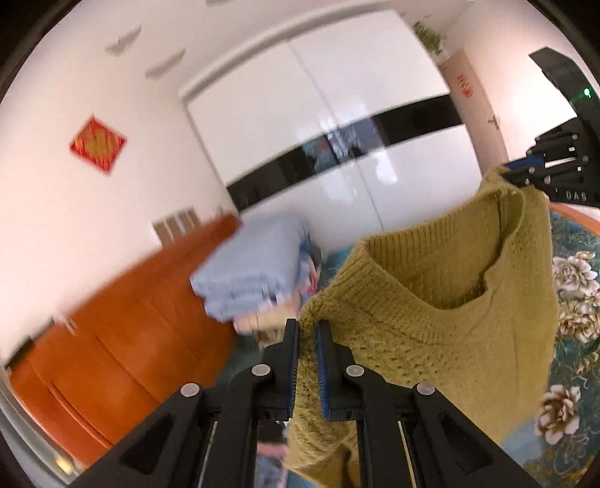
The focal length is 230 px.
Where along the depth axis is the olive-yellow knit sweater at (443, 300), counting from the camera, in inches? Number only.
6.2
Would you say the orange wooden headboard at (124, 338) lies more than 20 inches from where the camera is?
Yes
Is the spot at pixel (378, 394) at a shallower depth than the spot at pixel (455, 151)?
Yes
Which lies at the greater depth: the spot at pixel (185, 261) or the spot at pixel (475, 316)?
spot at pixel (185, 261)
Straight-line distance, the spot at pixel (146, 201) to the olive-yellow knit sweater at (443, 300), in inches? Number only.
55.9
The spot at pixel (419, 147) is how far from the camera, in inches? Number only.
58.0
